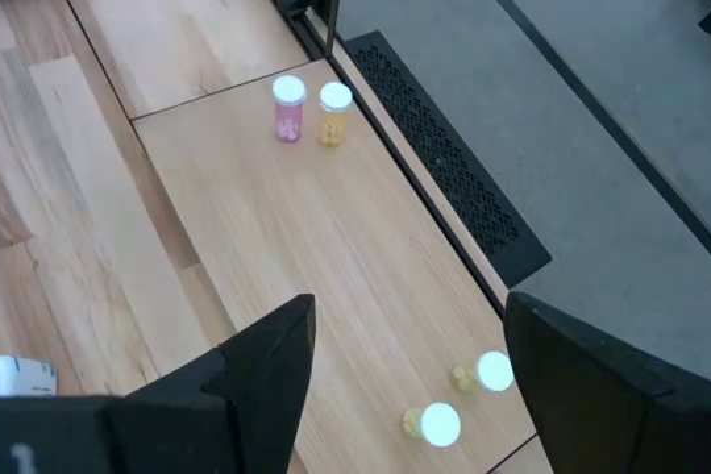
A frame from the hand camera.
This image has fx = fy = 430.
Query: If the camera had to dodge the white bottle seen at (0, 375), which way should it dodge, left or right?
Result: right
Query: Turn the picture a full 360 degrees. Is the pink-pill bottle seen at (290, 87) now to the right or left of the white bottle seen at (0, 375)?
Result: right
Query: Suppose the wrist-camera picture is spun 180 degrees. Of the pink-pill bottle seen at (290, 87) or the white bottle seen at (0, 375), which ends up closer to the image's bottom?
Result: the pink-pill bottle
